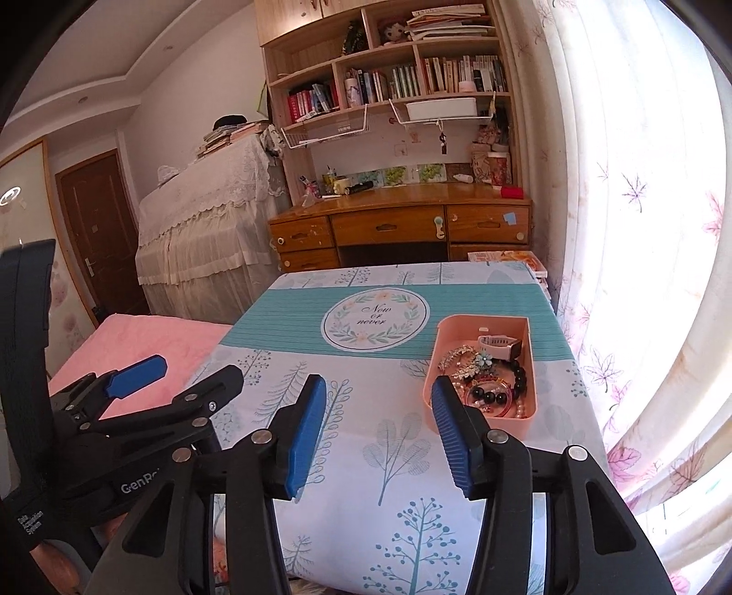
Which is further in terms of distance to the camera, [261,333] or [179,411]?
[261,333]

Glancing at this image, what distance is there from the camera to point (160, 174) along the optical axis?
4.584 ft

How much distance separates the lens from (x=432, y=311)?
0.496 meters

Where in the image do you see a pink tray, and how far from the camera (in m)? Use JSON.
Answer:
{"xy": [435, 366], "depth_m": 0.341}

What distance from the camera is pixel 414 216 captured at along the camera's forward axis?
40.79 inches

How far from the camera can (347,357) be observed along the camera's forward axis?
43.1 cm

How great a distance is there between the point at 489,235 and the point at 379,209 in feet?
1.463

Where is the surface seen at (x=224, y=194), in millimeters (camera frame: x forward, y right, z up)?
(1241, -826, 648)

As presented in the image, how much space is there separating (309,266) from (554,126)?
1182 mm

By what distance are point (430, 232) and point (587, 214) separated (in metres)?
0.655

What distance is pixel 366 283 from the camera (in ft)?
2.062

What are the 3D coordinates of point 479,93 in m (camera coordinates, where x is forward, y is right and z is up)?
(0.851, 0.428, 0.934)

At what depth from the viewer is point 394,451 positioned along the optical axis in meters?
0.283

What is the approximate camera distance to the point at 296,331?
1.694 ft

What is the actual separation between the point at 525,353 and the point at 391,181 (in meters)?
1.400

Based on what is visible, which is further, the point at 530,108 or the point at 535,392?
the point at 530,108

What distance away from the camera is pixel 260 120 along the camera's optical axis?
1.147 metres
